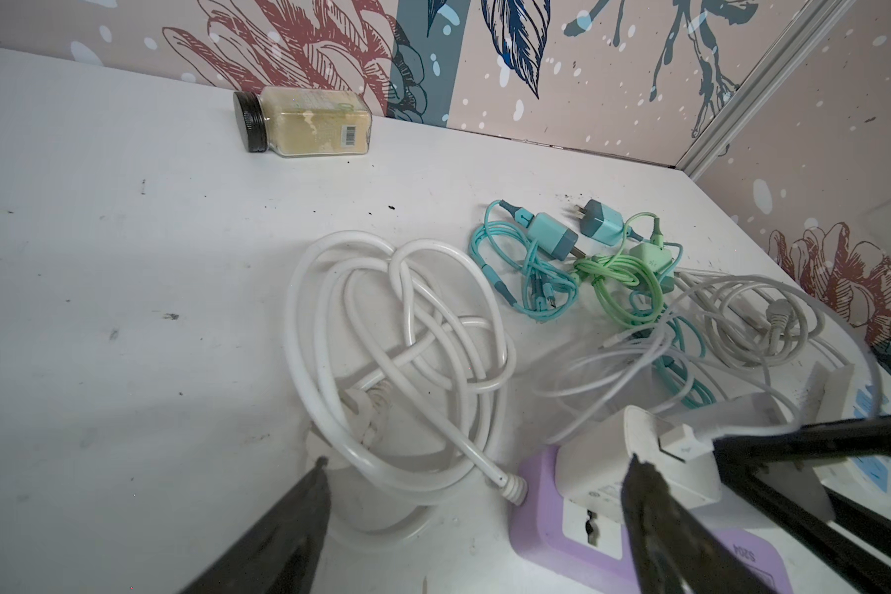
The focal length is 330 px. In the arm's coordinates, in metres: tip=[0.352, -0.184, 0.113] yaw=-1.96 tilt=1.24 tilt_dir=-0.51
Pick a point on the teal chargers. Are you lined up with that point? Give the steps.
Teal chargers: pixel (552, 234)
Where the gripper would land if lowered straight down: (401, 544)
Error right in the picture ≈ 0.108 m
Error up in the picture ≈ 0.229 m
Picture right, in the arm's axes = (cos(yaw), sin(yaw)) = (cos(-1.96), sin(-1.96)) = (-0.379, -0.925)
Picture up, in the arm's axes = (-sin(yaw), cos(yaw)) = (0.925, -0.379)
Move = error right × picture right + error up × picture up = 0.108 × (-0.379, -0.925) + 0.229 × (0.925, -0.379) = (0.171, -0.187) m
Goal = tip + move = (0.352, -0.184) + (0.171, -0.187) = (0.523, -0.371) m
Length of the move = √(0.171² + (-0.187)²) = 0.253 m
Lined up (within 0.02 m)? 0.253 ≥ 0.02, so no
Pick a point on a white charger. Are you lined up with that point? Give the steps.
White charger: pixel (592, 458)
Where the gripper would land if lowered straight down: (401, 544)
Error right in the picture ≈ 0.073 m
Error up in the picture ≈ 0.025 m
Picture right, in the arm's axes = (cos(yaw), sin(yaw)) = (cos(-1.96), sin(-1.96)) = (-0.379, -0.925)
Picture up, in the arm's axes = (-sin(yaw), cos(yaw)) = (0.925, -0.379)
Move = error right × picture right + error up × picture up = 0.073 × (-0.379, -0.925) + 0.025 × (0.925, -0.379) = (-0.005, -0.077) m
Goal = tip + move = (0.352, -0.184) + (-0.005, -0.077) = (0.347, -0.261) m
Length of the move = √((-0.005)² + (-0.077)²) = 0.077 m
Lined up (within 0.02 m)? 0.077 ≥ 0.02, so no
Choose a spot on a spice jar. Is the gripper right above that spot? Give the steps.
Spice jar: pixel (308, 120)
Where the gripper would land if lowered straight down: (401, 544)
Error right in the picture ≈ -0.125 m
Error up in the picture ≈ 0.270 m
Picture right, in the arm's axes = (cos(yaw), sin(yaw)) = (cos(-1.96), sin(-1.96)) = (-0.379, -0.925)
Picture up, in the arm's axes = (-sin(yaw), cos(yaw)) = (0.925, -0.379)
Move = error right × picture right + error up × picture up = -0.125 × (-0.379, -0.925) + 0.270 × (0.925, -0.379) = (0.297, 0.013) m
Goal = tip + move = (0.352, -0.184) + (0.297, 0.013) = (0.649, -0.171) m
Length of the move = √(0.297² + 0.013²) = 0.297 m
Lined up (within 0.02 m)? 0.297 ≥ 0.02, so no
